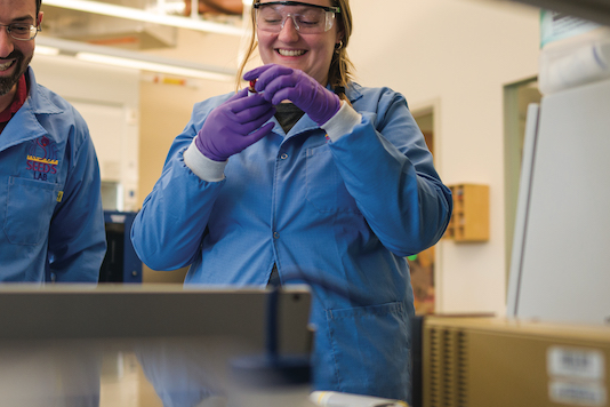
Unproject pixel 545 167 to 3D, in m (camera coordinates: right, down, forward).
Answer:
(0.31, -0.05, 0.85)

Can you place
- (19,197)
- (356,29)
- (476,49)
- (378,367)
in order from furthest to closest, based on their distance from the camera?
(356,29) > (476,49) > (19,197) > (378,367)

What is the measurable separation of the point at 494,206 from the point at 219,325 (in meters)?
4.26

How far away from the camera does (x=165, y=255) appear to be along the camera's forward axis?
1.39 meters

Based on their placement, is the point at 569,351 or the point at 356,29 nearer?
the point at 569,351

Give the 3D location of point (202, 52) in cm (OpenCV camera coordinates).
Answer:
(-101, -149, 666)

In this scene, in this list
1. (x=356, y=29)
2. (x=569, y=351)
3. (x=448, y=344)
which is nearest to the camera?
(x=569, y=351)

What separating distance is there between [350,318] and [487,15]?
4.01 meters

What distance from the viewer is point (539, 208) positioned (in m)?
0.86

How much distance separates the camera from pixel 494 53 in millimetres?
4717

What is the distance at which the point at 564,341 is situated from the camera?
57cm

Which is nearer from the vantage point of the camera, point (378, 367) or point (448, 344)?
point (448, 344)

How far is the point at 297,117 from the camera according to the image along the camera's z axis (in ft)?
4.82

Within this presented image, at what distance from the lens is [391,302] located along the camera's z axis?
135 cm

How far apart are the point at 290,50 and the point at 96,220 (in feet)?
2.30

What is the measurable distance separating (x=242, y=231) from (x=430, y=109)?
4285mm

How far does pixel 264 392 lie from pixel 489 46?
463 cm

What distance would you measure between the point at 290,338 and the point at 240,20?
5.47m

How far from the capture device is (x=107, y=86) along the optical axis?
5385 millimetres

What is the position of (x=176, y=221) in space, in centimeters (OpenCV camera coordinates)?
(-25, 4, 133)

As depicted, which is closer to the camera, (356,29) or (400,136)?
(400,136)

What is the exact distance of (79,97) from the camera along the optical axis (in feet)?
17.3

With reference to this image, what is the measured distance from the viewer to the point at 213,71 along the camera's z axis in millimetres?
4917
